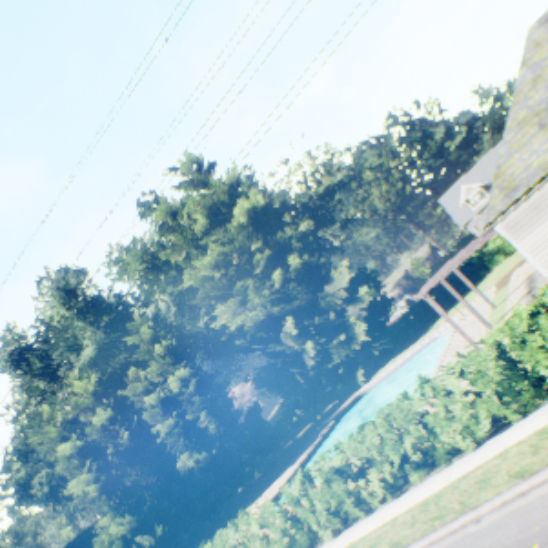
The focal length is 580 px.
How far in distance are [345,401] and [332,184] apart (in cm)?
1809

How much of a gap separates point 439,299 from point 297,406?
15.6 meters

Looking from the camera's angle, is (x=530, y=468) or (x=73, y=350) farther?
(x=73, y=350)

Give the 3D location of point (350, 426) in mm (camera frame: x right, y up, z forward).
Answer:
(5110, -10806, 41083)

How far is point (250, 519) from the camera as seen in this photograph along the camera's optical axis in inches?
608

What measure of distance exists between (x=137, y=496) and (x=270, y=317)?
21.8m

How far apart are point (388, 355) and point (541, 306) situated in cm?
4057

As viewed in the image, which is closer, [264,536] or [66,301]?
[264,536]

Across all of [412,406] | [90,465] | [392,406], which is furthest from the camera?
[90,465]

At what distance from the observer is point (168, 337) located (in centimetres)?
4650

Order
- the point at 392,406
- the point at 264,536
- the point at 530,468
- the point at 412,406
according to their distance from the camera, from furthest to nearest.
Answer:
the point at 264,536, the point at 392,406, the point at 412,406, the point at 530,468

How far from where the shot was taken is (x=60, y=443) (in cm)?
3281

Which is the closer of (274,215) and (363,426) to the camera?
(363,426)

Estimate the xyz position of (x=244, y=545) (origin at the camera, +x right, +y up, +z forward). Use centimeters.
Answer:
(-81, -765, 1561)

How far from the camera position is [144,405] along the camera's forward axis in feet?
133

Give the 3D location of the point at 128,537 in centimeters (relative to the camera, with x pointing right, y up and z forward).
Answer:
(-842, -1537, 3123)

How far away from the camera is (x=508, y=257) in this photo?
2028 inches

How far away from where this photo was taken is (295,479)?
1492 cm

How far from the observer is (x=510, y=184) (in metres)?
21.6

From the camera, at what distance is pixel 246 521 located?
15451 millimetres

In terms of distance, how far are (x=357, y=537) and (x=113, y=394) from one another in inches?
1050

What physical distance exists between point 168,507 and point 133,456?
15.6 ft

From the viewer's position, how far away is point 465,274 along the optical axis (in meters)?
53.3
